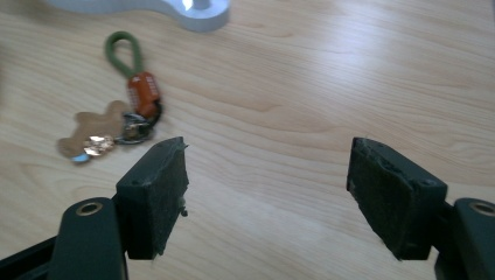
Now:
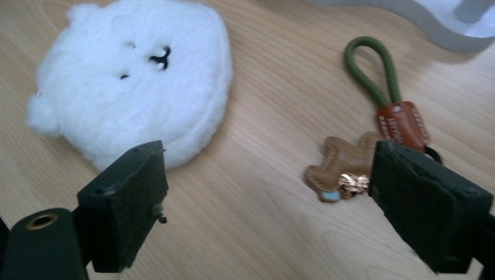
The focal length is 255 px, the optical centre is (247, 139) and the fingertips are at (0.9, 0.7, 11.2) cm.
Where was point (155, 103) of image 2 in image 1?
out of view
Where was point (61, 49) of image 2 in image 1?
out of view
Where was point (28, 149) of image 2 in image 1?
out of view
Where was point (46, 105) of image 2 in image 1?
out of view
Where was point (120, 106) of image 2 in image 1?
out of view
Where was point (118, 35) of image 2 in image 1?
out of view
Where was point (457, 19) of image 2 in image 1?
[194, 8]
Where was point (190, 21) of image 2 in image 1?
out of view
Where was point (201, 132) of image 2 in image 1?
out of view
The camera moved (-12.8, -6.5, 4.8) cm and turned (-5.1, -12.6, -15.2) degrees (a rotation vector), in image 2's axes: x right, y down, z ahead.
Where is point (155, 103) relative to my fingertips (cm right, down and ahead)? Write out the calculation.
Same point in image 1: out of view, so can't triangulate
Depth ~ 16.2 cm
Right of the camera = (x - centre x) * depth / focal length = (155 - 247) * 16.2 / 255 = -5.8 cm
Down from the camera = (y - centre y) * depth / focal length = (103 - 139) * 16.2 / 255 = -2.3 cm
From the fingertips = (right, down, depth) - fingertips = (-5.8, -2.3, 16.2) - (0.9, 0.7, 11.2) = (-6.7, -3.0, 5.0) cm
Between the fingers? no
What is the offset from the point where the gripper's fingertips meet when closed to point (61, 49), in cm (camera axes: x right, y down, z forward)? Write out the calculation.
Same point in image 1: out of view, so can't triangulate
Depth ~ 17.3 cm
Right of the camera ~ -12.8 cm
Down from the camera ~ -6.2 cm
From the fingertips = (right, down, depth) - fingertips = (-12.8, -6.2, 17.3) - (0.9, 0.7, 11.2) = (-13.7, -6.9, 6.1) cm
Between the fingers? no
